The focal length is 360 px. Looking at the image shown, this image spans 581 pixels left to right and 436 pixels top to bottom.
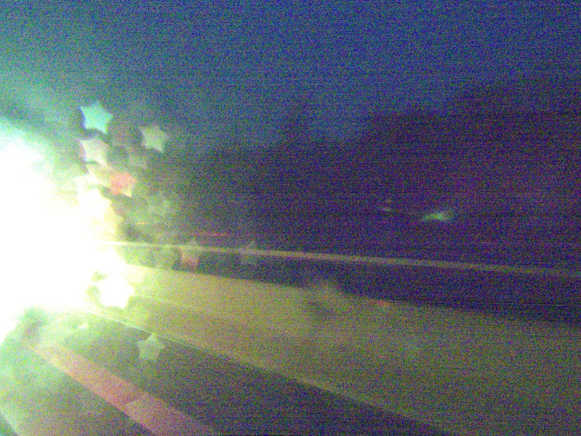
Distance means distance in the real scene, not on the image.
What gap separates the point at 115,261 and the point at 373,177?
92.1ft

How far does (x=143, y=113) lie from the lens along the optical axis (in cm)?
176

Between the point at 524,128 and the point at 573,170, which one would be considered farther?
the point at 573,170

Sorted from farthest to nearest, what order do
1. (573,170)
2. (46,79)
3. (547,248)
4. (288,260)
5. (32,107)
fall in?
(573,170) → (547,248) → (288,260) → (32,107) → (46,79)

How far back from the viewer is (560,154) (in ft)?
87.7

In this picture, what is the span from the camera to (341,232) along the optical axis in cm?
2863

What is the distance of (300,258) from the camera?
5722mm

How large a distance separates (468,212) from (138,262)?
86.2 feet

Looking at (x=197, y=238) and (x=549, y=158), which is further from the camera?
(x=197, y=238)

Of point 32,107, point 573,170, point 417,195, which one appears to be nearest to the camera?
point 32,107

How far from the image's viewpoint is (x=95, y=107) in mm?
1524

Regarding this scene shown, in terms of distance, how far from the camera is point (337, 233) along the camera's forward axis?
28890 millimetres

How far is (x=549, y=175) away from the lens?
89.1 ft

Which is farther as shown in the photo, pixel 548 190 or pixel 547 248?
pixel 548 190

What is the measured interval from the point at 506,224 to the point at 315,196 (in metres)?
20.0

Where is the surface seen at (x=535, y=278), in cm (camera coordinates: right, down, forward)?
(252, 61, 396)

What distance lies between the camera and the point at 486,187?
91.9 ft

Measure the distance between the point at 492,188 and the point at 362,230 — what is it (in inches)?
381

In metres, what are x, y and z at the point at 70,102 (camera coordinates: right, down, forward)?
(-0.84, -0.43, 1.32)

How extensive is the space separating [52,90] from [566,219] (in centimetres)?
2929

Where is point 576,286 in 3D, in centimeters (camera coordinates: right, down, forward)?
(278, 65, 377)

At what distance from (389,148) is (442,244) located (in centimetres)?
1307

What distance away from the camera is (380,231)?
26999mm
